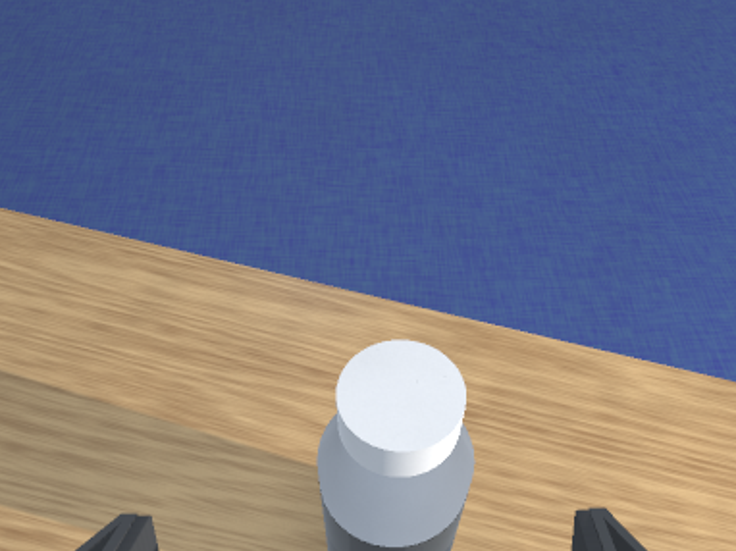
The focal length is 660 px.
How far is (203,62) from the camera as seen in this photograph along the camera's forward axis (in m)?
0.431

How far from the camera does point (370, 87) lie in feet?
1.373

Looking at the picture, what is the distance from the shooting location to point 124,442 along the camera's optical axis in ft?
0.850

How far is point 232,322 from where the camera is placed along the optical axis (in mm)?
297

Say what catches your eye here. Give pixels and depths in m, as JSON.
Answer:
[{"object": "bottle", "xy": [394, 472], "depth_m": 0.150}]

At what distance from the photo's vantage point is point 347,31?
1.511 feet

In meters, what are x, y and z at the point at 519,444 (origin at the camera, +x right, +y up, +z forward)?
(0.060, -0.068, 0.256)

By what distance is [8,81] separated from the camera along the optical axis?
41.2 centimetres

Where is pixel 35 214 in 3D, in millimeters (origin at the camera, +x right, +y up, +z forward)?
(-157, 28, 341)

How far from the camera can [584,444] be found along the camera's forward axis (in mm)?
256

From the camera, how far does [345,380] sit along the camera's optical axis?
0.154m
